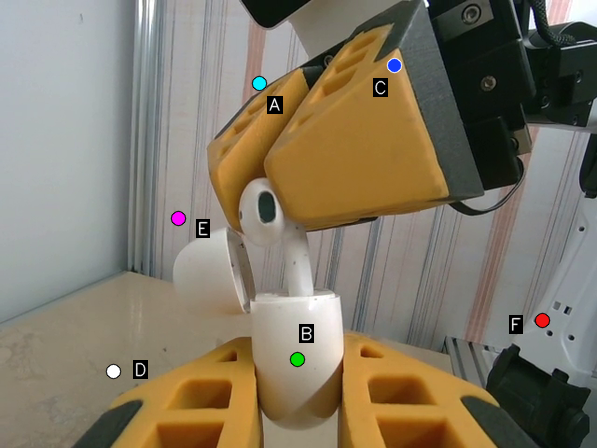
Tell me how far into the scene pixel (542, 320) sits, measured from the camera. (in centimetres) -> Estimated at 38.7 cm.
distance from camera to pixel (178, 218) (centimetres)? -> I'd say 86.1 cm.
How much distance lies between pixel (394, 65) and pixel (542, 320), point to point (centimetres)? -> Approximately 41.9 cm.
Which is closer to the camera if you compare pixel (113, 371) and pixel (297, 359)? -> The nearer one is pixel (297, 359).
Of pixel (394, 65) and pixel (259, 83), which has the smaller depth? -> Pretty sure it's pixel (394, 65).
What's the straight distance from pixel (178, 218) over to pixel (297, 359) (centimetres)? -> Around 83.8 cm.
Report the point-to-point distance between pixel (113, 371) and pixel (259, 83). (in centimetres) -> Around 58.5 cm, point to point.
